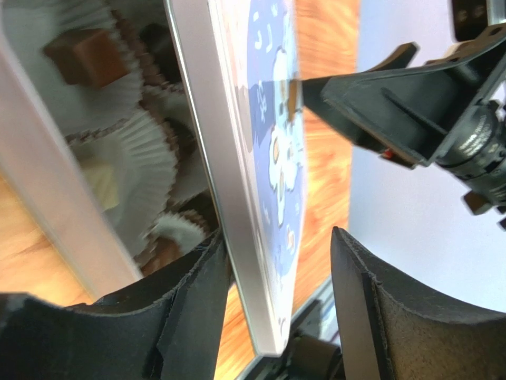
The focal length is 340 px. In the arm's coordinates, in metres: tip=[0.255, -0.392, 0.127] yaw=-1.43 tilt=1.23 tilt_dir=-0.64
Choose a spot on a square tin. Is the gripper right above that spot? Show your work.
Square tin: at (12, 159)
Spot straight below the gripper: (120, 213)
Error right in the image ~ -0.050 m
Error up in the image ~ 0.032 m
Image right, in the arm's axes = (cos(yaw), sin(yaw)) = (cos(-1.43), sin(-1.43)) = (0.140, -0.990)
Image up, in the arm's axes = (-sin(yaw), cos(yaw)) = (0.990, 0.140)
Move = error right * image right + error up * image up = -0.050 * (0.140, -0.990) + 0.032 * (0.990, 0.140) = (0.025, 0.054) m
Goal = tip + move = (0.255, -0.392) + (0.025, 0.054) = (0.280, -0.338) m
Length of the move = sqrt(0.025**2 + 0.054**2) = 0.060 m
Lined up (within 0.02 m)? 0.060 >= 0.02, so no
